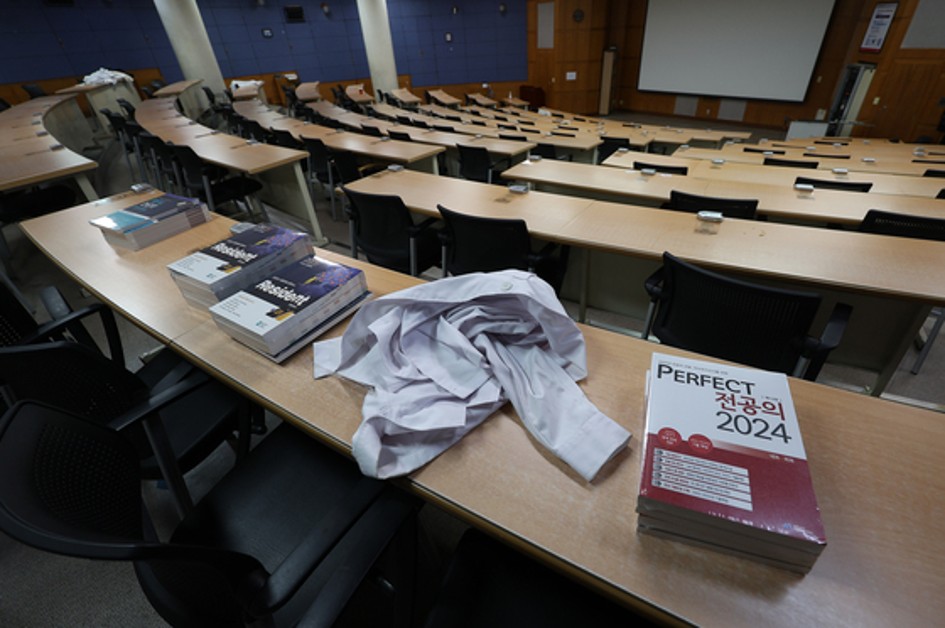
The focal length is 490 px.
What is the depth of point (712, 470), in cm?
64.5
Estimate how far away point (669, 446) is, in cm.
67.1
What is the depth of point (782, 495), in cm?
61.8
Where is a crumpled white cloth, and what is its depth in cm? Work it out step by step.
Pixel: (466, 372)
Edge pixels: (314, 358), (628, 433)
Size in the image = sqrt((628 - 314)^2 + (433 - 358)^2) = 323 px
Actual size: about 56.8 cm
Distance = focal length * actual size / size in the image = 490 * 56.8 / 323 = 86.2 cm
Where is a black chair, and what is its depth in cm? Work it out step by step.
Pixel: (739, 319)
Edge pixels: (647, 291), (836, 345)
Size in the image = sqrt((836 - 647)^2 + (345 - 291)^2) = 197 px
Actual size: about 46.9 cm
Distance = focal length * actual size / size in the image = 490 * 46.9 / 197 = 116.7 cm
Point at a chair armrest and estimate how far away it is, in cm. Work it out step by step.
Pixel: (827, 340)
Edge pixels: (805, 378), (846, 304)
Size in the image = sqrt((846 - 805)^2 + (378 - 304)^2) = 85 px
Actual size: about 19.2 cm
Distance = focal length * actual size / size in the image = 490 * 19.2 / 85 = 110.7 cm
